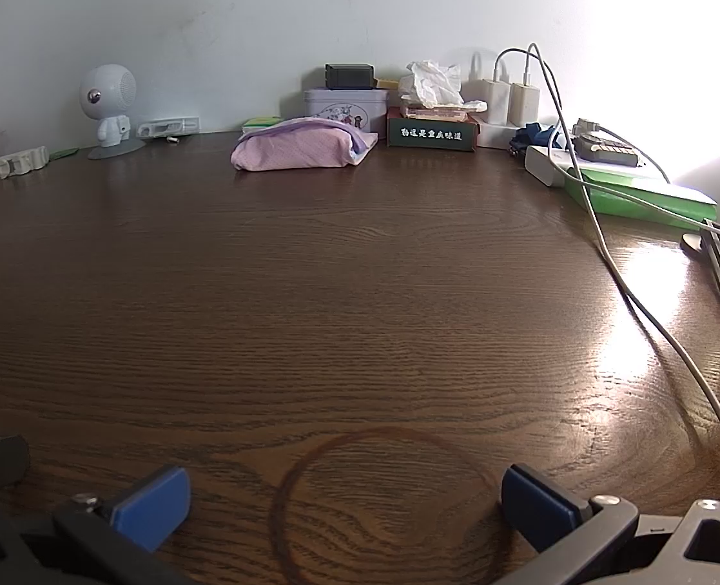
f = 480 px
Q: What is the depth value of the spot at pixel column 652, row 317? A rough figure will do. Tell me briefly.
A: Looks like 25 cm.
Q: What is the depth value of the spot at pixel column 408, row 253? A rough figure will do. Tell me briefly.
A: Looks like 31 cm.
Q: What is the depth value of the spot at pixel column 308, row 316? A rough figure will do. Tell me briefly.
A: Looks like 24 cm.
